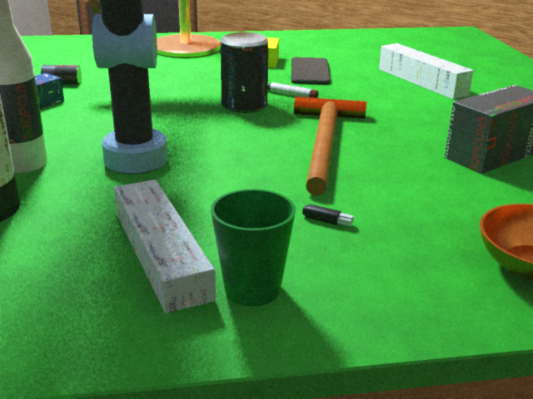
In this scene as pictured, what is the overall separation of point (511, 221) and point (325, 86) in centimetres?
53.0

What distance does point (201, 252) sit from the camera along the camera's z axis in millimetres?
604

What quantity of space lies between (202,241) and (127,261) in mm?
81

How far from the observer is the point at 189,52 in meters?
1.275

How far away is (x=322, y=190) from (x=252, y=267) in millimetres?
237

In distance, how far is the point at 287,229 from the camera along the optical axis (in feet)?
1.835

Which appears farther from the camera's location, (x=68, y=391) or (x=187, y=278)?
(x=187, y=278)

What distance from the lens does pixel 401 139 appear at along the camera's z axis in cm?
93.9

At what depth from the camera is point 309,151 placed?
89.5 cm

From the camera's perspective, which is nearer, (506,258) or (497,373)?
(497,373)

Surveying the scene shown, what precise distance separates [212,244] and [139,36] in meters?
0.262

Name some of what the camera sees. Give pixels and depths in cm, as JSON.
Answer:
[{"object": "marker", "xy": [292, 91], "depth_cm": 108.5}, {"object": "plug", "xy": [326, 215], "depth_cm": 71.8}]

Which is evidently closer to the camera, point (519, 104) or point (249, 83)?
point (519, 104)

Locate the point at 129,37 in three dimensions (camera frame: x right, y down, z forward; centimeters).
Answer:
(-15.7, -18.6, 75.1)

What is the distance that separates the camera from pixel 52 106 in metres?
1.032

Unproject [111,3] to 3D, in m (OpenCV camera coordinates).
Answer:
(-0.172, -0.217, 0.725)

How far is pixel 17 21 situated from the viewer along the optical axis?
4052 mm

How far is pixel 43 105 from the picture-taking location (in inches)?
40.34
